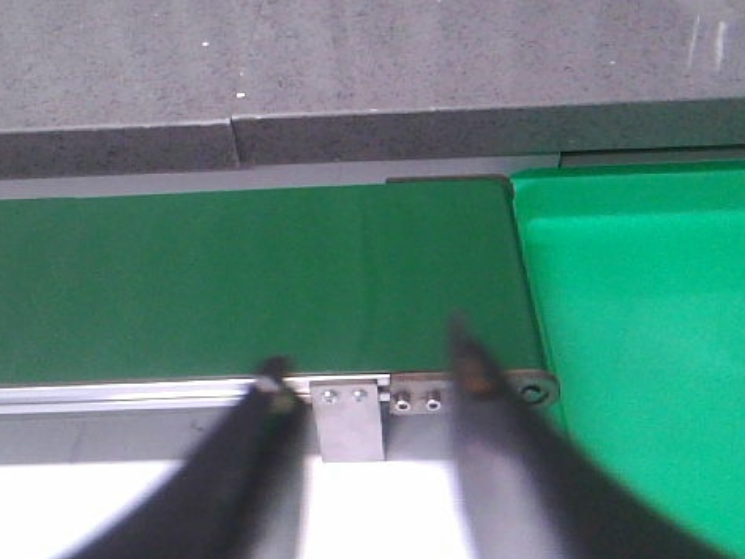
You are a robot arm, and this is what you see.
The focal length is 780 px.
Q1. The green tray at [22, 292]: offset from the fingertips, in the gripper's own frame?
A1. Left 19.4 cm, then down 13.3 cm, then forward 29.2 cm.

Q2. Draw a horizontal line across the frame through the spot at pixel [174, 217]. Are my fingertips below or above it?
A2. Below.

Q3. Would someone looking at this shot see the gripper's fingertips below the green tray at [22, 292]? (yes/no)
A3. Yes.

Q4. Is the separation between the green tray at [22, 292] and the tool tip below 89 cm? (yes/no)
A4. Yes.

